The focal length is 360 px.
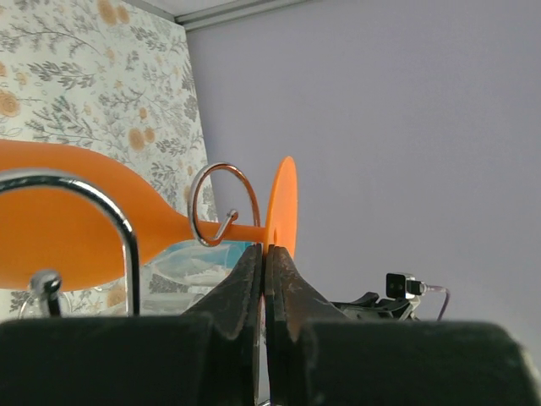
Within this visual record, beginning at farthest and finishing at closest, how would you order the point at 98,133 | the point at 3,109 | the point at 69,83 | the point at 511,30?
1. the point at 511,30
2. the point at 98,133
3. the point at 69,83
4. the point at 3,109

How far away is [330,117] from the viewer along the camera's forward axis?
2.586ft

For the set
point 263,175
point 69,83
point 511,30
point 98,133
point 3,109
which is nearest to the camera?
point 3,109

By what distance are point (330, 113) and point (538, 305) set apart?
586mm

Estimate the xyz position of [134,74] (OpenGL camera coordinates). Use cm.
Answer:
(-23.5, 22.4, -63.3)

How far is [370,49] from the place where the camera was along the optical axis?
28.94 inches

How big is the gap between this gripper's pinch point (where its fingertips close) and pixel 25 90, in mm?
437

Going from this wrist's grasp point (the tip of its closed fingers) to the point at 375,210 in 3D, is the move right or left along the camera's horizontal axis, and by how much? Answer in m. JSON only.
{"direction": "right", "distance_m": 0.234}

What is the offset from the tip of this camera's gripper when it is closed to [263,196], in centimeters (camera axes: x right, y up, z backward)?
(-1.6, 3.5, -72.5)

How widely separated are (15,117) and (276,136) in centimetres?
51.8

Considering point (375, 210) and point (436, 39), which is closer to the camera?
point (436, 39)

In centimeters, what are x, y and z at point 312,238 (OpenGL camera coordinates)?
(9.9, -8.3, -86.0)

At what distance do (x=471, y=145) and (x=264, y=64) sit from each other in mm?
463

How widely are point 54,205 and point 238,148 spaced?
747 mm

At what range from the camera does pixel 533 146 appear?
678 mm

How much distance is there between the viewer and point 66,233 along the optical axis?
0.13 m

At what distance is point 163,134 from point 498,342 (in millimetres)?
717

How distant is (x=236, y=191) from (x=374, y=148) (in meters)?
0.33

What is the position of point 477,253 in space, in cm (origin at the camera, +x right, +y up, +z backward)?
(43.2, -10.5, -74.8)

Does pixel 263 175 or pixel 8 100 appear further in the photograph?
pixel 263 175

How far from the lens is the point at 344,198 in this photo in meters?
0.82

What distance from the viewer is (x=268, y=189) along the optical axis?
2.840 feet

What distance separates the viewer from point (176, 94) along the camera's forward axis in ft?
2.47

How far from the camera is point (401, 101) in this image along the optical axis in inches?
29.12

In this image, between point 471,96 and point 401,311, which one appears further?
point 471,96

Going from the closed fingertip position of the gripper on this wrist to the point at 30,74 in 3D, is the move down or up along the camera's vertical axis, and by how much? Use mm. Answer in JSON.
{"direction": "up", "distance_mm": 177}

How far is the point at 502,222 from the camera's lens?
720mm
